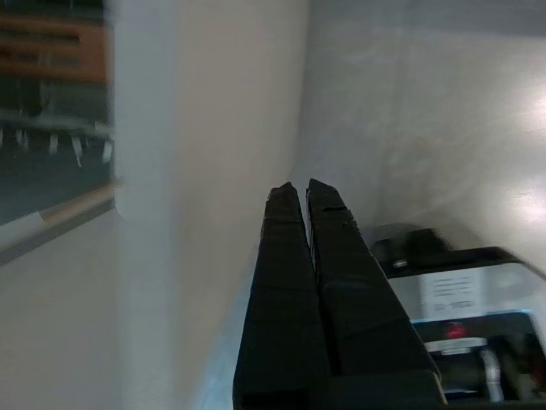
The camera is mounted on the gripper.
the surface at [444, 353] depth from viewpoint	27.8in.
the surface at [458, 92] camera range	31.7in.
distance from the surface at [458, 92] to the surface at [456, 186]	8.1in.
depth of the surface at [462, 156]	33.2in.
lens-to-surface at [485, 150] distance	32.8in.
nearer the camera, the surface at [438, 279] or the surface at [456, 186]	The surface at [438, 279].
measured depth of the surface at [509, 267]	25.2in.
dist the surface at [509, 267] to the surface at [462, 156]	11.6in.
